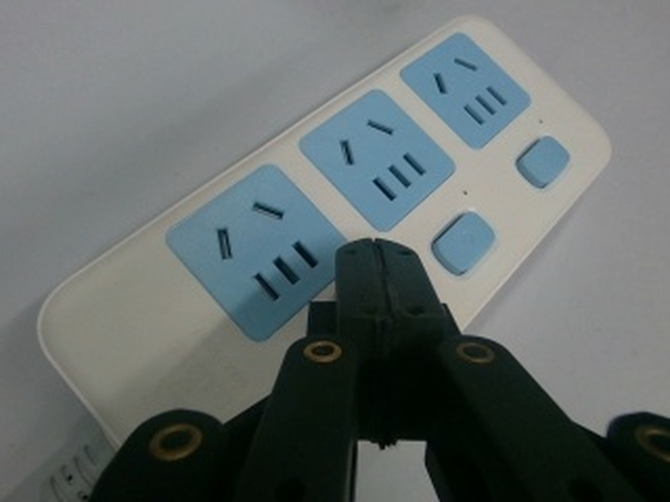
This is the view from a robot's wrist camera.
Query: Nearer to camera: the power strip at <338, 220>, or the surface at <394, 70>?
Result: The power strip at <338, 220>
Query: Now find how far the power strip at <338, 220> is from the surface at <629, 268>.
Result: 0.124 m
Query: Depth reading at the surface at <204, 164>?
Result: 0.146 m
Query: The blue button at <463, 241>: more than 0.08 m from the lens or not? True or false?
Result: True
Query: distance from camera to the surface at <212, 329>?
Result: 0.101 m
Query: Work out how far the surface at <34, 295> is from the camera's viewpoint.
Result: 0.122 m
